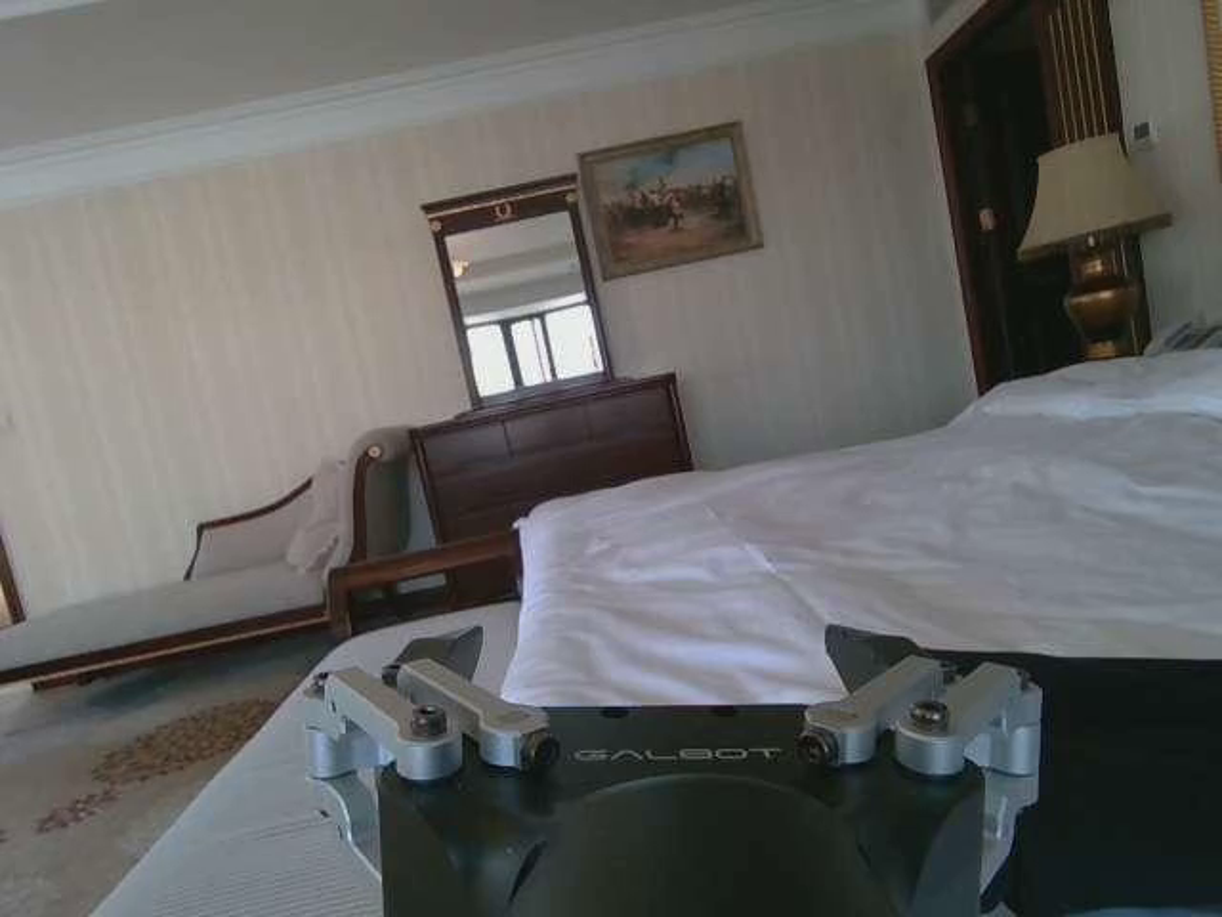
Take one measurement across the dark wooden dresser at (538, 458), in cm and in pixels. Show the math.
Physical size: about 112.1 cm
Edge pixels: (425, 485), (681, 425)
Apparent size = sqrt((681 - 425)^2 + (485 - 425)^2) = 263 px
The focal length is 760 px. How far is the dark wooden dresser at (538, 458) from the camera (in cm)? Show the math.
Depth = focal length * physical size / apparent size = 760 * 112.1 / 263 = 323.9 cm
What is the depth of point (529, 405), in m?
3.191
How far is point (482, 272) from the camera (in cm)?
356.6
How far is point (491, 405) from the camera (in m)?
3.616
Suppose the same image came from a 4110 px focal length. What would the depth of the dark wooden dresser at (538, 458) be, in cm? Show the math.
Depth = focal length * physical size / apparent size = 4110 * 112.1 / 263 = 1751.8 cm
